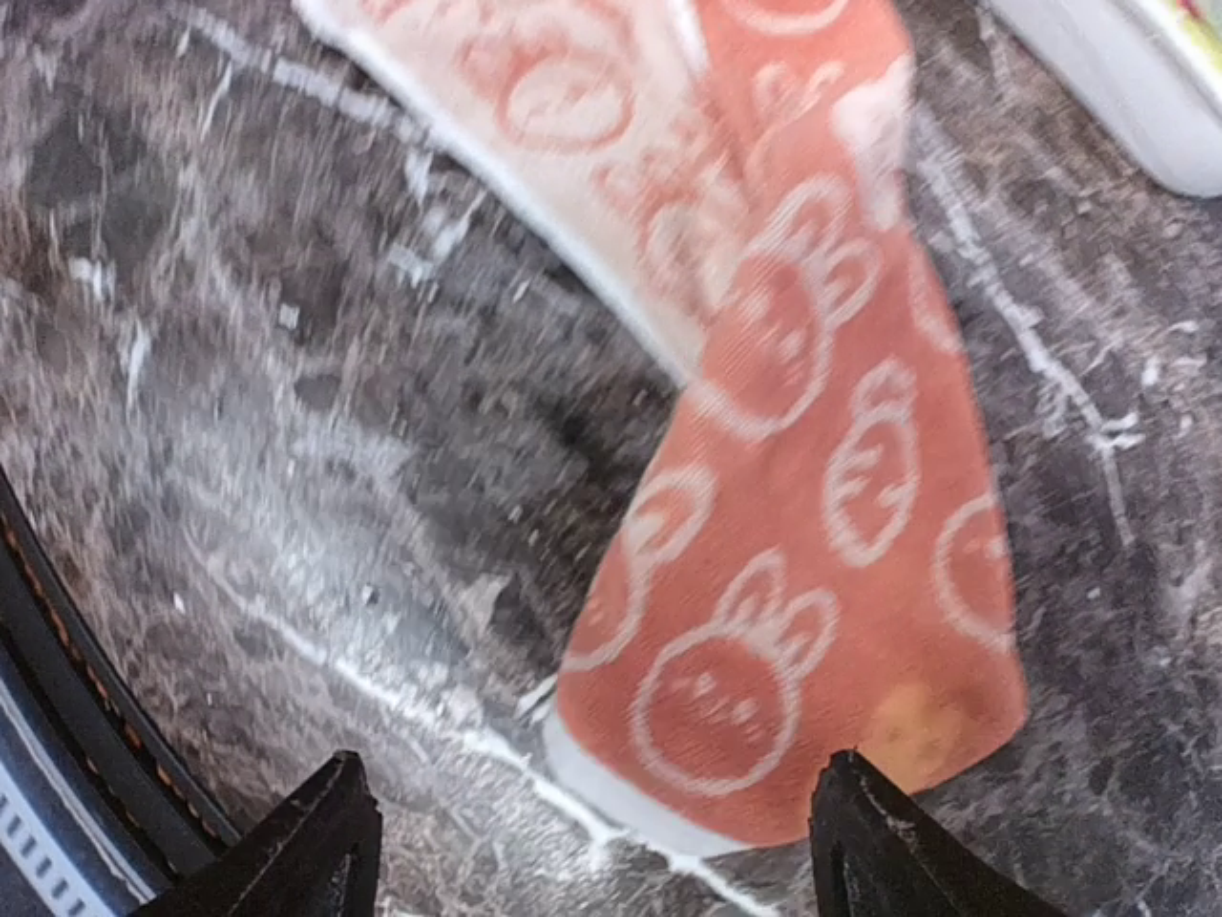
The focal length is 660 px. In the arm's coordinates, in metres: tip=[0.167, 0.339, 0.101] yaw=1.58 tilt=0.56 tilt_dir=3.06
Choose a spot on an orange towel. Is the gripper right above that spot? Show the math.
Orange towel: at (799, 597)
Where the gripper would land: (581, 692)
Offset right in the image ≈ 0.059 m
Offset up in the image ≈ 0.022 m
Image right, in the arm's axes = (cos(yaw), sin(yaw)) = (cos(1.58), sin(1.58)) = (-0.009, 1.000)
Image up, in the arm's axes = (-sin(yaw), cos(yaw)) = (-1.000, -0.009)
Move = offset right * image right + offset up * image up = 0.059 * (-0.009, 1.000) + 0.022 * (-1.000, -0.009) = (-0.023, 0.059) m
Goal = tip + move = (0.167, 0.339) + (-0.023, 0.059) = (0.144, 0.398) m
Length of the move = sqrt((-0.023)^2 + 0.059^2) = 0.063 m
Lined up (within 0.02 m)? 0.063 >= 0.02, so no
